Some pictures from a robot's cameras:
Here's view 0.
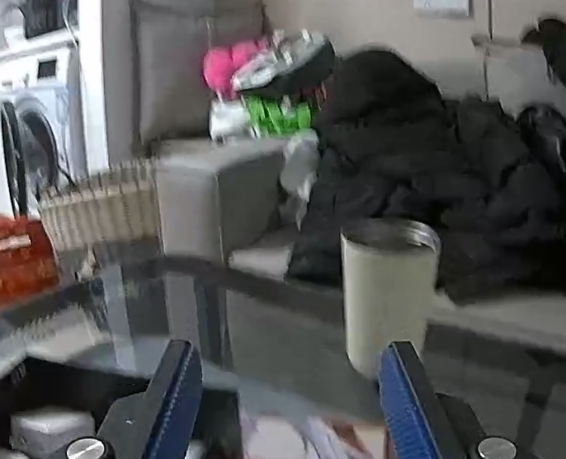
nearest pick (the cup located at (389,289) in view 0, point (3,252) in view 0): the cup located at (389,289) in view 0
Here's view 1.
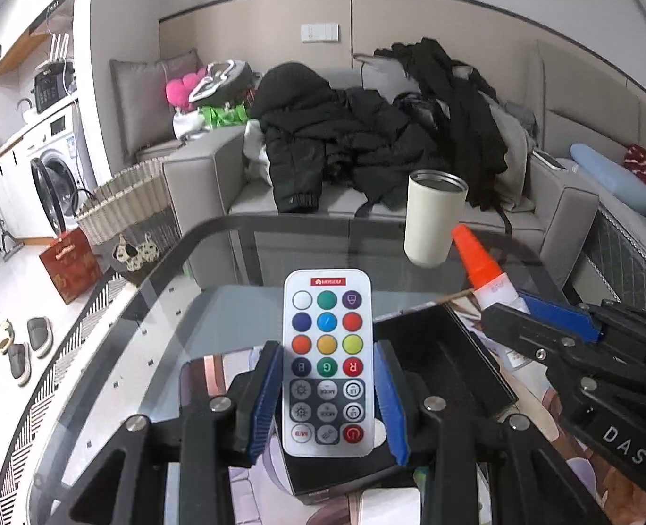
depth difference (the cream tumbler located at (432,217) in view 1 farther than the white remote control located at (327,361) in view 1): 24.7 centimetres
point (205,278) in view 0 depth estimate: 70.2 centimetres
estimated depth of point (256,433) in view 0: 37.8 centimetres
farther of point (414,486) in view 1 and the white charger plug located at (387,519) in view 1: point (414,486) in view 1
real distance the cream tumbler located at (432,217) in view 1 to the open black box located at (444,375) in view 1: 21.0 centimetres
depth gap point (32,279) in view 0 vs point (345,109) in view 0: 34.4 centimetres
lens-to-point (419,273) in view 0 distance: 40.5 centimetres
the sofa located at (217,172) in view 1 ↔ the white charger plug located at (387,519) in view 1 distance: 81.1 centimetres
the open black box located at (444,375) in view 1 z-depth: 25.1 centimetres
